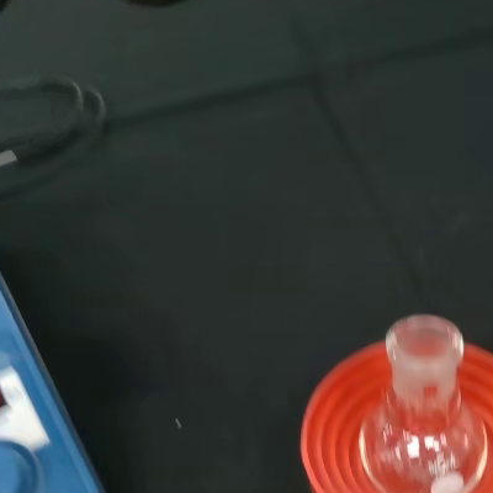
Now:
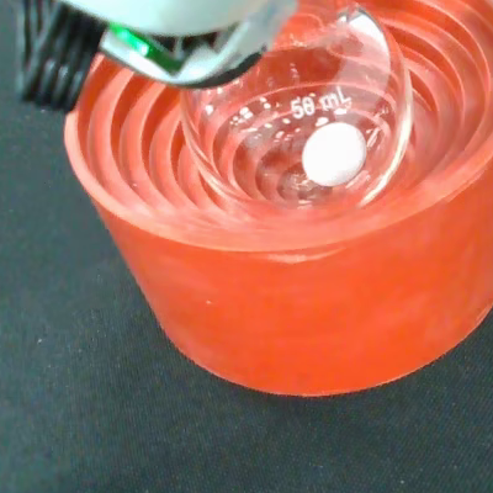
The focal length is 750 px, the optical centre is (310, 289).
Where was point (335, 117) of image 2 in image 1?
[447, 465]
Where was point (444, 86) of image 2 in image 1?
out of view
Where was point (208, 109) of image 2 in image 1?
[379, 450]
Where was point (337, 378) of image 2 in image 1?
out of view
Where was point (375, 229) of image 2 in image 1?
out of view
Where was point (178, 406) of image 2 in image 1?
out of view
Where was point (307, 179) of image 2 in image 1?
out of view
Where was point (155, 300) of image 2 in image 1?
out of view
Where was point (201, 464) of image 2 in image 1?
out of view
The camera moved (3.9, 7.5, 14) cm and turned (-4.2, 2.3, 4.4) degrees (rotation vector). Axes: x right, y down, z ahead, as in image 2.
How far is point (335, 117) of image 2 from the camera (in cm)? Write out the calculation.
Match in image 1: (447, 465)
Lens distortion: small
Without the rotation = (447, 465) rotated by (4.2, -2.3, -4.4) degrees = (425, 397)
Parallax in y = 397 - 117 = 280 px
Pixels from centre = 397 - 289 = 108 px
Depth = (focal length * move down - pixels from centre * move ahead) / parallax = (750 * 7.5 - 108 * 14) / 280 = (5625 - 1512) / 280 = 4113 / 280 = 14.7 cm
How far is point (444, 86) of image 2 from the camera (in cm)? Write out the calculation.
Match in image 1: out of view, so can't triangulate
Depth ≈ 16.5 cm
